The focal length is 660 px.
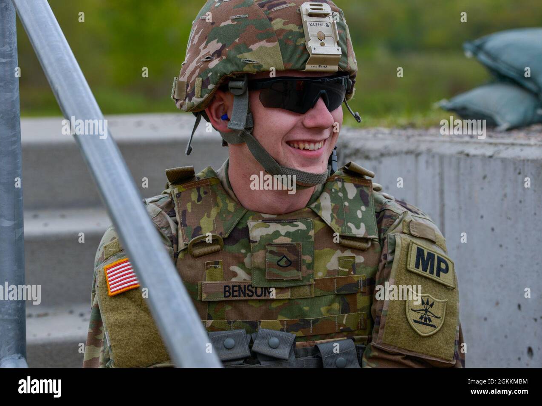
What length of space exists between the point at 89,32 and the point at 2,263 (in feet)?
35.6

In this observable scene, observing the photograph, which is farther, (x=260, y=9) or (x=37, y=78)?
(x=37, y=78)

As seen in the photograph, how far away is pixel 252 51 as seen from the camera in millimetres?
2100

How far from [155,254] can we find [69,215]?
2.73 meters

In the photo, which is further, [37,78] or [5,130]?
[37,78]

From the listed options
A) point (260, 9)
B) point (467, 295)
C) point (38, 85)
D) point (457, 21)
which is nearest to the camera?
point (260, 9)

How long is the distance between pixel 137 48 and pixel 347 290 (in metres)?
10.3

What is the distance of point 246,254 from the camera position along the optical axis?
2.26 m

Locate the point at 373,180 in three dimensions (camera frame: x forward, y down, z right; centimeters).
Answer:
(371, -12, 57)

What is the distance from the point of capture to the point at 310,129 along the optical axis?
86.2 inches

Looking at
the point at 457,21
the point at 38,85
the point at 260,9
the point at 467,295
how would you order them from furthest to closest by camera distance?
the point at 457,21 → the point at 38,85 → the point at 467,295 → the point at 260,9

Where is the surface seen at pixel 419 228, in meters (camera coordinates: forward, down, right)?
(2.30, 0.09, 0.51)

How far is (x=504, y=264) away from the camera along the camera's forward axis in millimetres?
3100

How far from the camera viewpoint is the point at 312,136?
7.20ft

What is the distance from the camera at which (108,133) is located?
1.34 m

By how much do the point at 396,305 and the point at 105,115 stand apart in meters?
5.82

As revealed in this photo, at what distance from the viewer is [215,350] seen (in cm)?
213

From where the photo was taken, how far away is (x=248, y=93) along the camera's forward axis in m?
2.16

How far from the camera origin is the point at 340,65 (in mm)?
2169

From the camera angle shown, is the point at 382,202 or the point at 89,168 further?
the point at 382,202

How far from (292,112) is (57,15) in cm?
1005

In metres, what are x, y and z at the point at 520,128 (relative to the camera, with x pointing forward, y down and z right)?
(3.83, -0.43, 1.44)

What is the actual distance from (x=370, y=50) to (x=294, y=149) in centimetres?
1290
